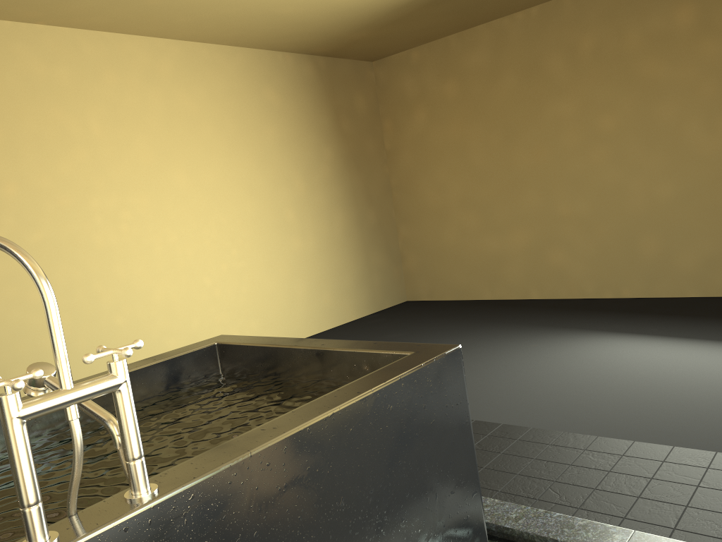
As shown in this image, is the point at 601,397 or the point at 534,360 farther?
the point at 534,360

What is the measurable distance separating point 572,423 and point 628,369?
2.79 ft

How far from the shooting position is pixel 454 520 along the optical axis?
162 centimetres

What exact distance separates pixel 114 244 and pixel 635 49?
4362mm

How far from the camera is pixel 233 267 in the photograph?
527cm

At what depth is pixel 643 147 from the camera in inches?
204

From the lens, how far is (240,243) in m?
5.34

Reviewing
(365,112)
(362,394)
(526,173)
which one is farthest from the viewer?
(365,112)

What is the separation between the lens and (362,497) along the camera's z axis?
1357 millimetres

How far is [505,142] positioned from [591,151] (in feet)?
2.74

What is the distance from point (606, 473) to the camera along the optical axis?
2408mm

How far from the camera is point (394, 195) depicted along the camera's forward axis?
6928mm

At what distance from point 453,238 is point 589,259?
1428 mm

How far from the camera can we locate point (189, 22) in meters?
4.59

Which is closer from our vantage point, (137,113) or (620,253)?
(137,113)

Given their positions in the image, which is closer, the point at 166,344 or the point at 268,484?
the point at 268,484

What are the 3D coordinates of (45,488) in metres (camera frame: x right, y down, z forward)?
(-0.71, 0.51, 1.41)

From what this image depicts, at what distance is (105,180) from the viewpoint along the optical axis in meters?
4.47

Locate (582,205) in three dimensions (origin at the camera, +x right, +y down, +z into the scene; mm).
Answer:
(1983, -498, 5591)

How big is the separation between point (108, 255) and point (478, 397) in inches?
108

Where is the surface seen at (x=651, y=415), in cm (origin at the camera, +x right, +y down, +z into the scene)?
(134, 71, 289)

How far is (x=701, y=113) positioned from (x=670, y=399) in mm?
2814

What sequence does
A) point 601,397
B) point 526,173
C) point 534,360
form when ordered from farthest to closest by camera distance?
point 526,173, point 534,360, point 601,397
